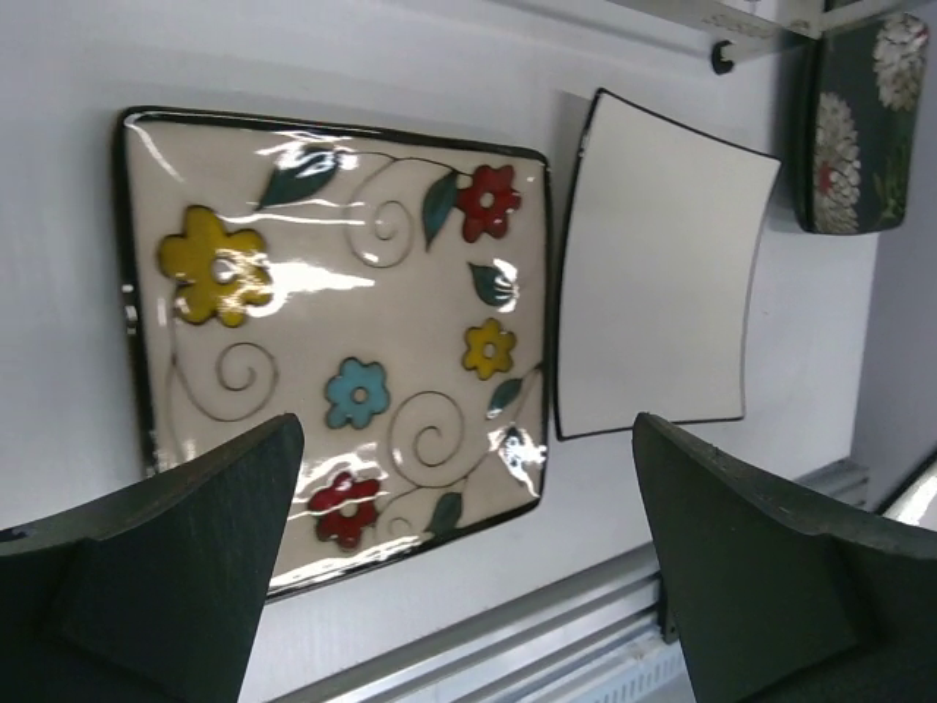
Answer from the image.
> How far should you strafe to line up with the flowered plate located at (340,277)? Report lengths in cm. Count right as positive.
-5.9
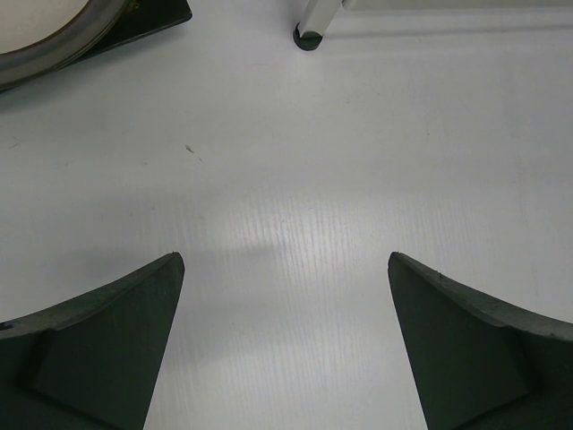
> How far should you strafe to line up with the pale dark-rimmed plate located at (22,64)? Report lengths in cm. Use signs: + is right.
-15.5
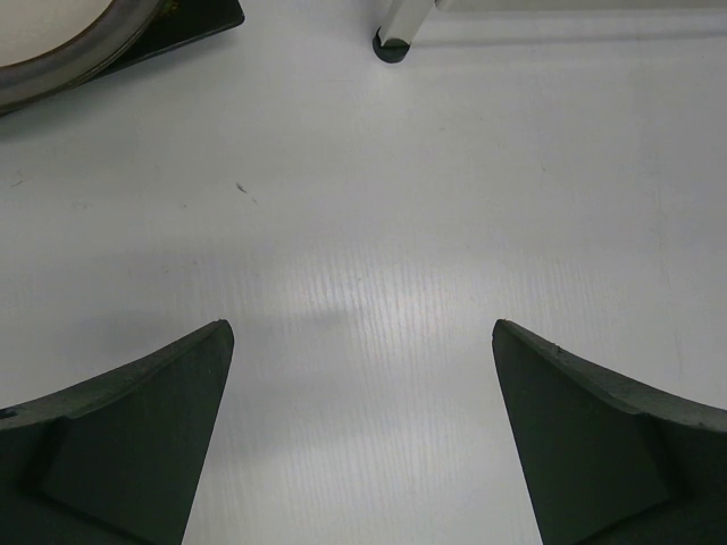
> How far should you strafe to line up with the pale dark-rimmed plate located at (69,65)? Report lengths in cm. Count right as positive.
-13.8
